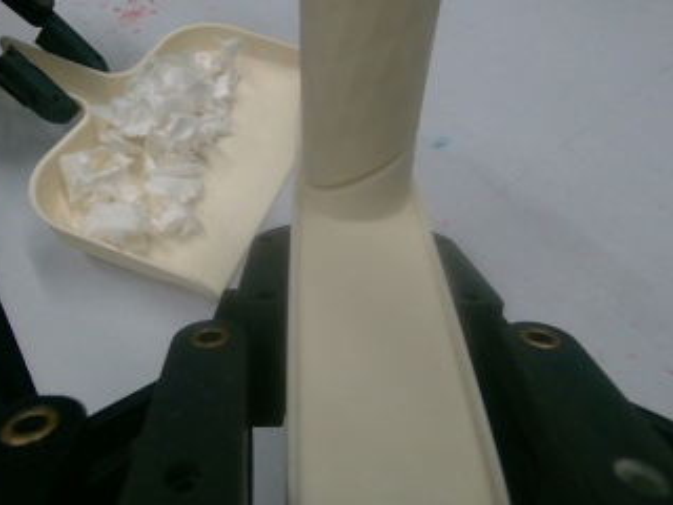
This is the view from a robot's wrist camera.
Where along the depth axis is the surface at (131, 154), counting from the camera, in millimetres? 224
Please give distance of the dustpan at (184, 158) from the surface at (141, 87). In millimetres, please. 50
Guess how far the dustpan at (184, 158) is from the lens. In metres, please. 0.233
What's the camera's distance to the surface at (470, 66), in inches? 12.1
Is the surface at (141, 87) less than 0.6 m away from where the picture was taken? Yes.
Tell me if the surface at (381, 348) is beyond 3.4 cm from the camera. Yes.
